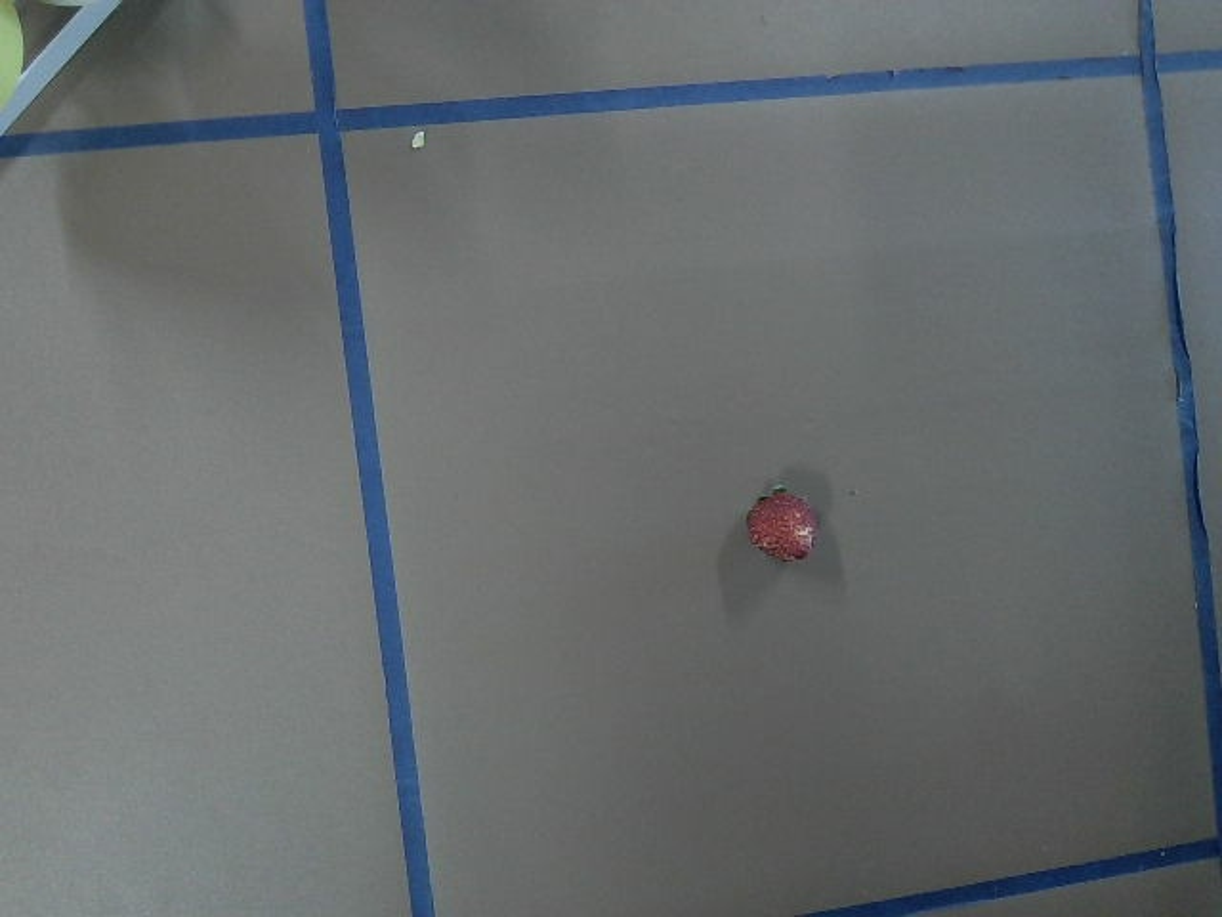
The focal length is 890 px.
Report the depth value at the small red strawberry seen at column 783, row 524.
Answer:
39.2 cm from the camera.
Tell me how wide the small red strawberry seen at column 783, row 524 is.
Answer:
It measures about 3.1 cm.
